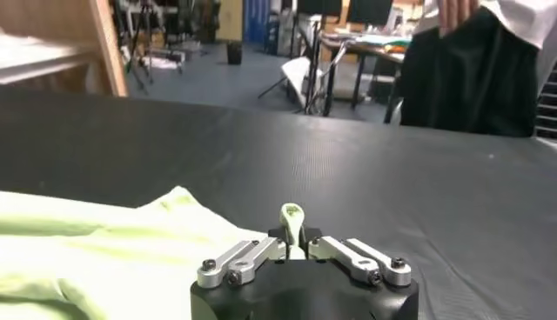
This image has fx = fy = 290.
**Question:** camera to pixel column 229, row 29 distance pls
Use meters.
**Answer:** 6.997 meters

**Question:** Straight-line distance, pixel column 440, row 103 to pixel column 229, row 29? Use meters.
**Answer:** 7.242 meters

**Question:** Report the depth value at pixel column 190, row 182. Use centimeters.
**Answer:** 30.2 centimeters

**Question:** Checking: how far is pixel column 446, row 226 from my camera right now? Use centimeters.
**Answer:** 26.9 centimeters

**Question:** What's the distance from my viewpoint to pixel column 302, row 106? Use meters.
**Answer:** 3.205 meters

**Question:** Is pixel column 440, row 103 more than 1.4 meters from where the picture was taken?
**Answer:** no

